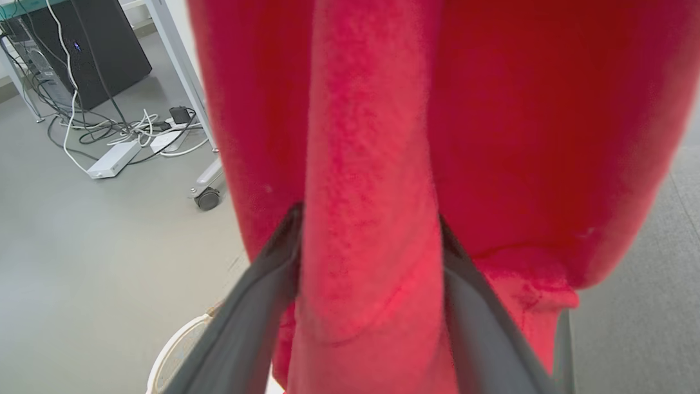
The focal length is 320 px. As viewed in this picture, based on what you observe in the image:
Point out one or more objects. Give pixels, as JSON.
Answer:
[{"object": "basket", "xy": [172, 353]}]

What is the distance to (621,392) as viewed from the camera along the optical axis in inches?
10.05

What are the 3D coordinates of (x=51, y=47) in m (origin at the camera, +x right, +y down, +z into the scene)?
(-1.295, -0.648, 1.348)

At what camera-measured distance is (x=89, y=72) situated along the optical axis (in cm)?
151.5

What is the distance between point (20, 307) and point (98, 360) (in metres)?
0.318

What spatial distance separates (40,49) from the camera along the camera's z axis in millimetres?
1330

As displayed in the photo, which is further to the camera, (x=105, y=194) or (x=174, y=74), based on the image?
(x=174, y=74)

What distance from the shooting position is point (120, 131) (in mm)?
1337

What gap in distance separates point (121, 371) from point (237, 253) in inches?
11.82

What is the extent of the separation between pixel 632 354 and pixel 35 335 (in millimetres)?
1020

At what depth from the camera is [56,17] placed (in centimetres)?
132.8

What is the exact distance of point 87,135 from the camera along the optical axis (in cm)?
136.1

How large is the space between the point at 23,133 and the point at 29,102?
21.4 cm

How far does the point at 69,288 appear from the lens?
2.461 feet

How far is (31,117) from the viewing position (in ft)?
5.415

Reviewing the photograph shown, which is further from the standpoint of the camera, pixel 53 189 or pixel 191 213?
pixel 53 189

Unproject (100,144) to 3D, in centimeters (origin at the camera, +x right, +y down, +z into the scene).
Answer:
(-100.8, -21.3, 128.4)

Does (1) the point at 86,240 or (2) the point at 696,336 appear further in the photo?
(1) the point at 86,240
